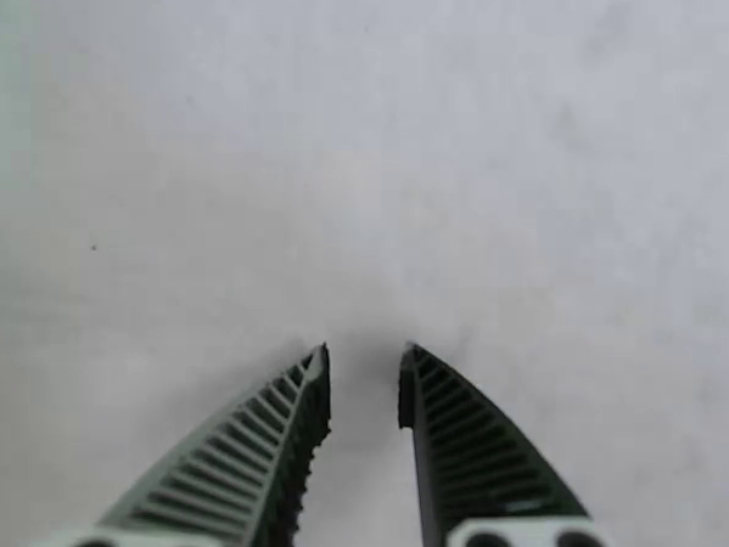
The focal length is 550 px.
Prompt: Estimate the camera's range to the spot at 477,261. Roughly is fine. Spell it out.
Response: Thirteen centimetres.

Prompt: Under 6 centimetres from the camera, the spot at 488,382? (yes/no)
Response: No.

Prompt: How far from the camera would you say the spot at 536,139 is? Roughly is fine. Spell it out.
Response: Twelve centimetres.

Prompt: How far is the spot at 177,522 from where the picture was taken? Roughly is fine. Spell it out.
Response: Eight centimetres.

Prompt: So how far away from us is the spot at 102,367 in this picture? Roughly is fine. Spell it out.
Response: Thirteen centimetres.

